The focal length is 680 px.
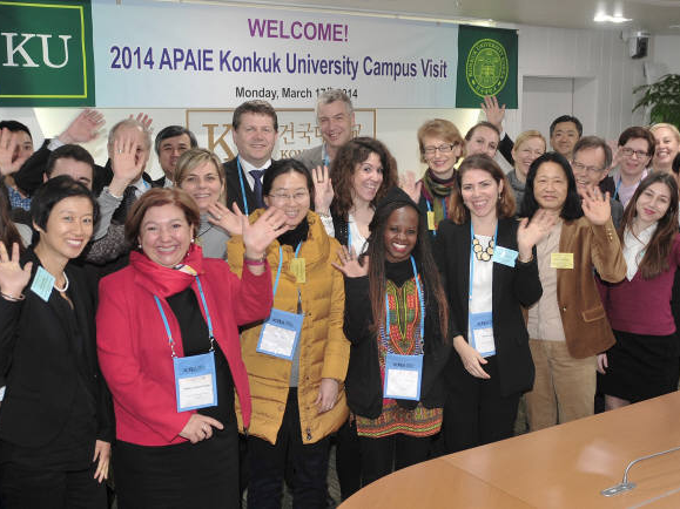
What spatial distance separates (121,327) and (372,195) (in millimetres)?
1393

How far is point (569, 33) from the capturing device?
7462 millimetres

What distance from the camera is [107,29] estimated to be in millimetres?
4894

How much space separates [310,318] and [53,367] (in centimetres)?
93

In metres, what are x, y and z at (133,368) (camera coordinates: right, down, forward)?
(-0.66, 0.36, 2.19)

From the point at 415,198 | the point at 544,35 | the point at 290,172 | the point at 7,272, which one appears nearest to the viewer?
the point at 7,272

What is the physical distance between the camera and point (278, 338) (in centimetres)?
260

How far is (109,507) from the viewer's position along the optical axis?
3056mm

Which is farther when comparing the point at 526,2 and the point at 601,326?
the point at 526,2

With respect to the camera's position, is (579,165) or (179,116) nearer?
(579,165)

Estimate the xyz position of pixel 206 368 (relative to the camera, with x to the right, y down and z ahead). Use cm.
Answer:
(-44, 38, 228)

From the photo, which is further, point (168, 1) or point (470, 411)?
point (168, 1)

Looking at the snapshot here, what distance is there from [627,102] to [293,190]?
673 cm

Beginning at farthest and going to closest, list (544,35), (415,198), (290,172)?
1. (544,35)
2. (415,198)
3. (290,172)

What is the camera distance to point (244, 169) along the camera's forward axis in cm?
354

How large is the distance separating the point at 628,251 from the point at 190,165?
2130 mm

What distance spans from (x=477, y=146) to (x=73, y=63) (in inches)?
111

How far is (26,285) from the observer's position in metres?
2.16

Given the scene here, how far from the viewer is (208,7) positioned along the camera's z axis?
5277mm

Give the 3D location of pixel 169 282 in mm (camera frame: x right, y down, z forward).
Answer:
(-551, 89, 2225)

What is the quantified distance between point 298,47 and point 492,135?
2.09m

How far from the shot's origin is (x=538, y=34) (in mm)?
7250

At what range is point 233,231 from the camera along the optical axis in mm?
2715
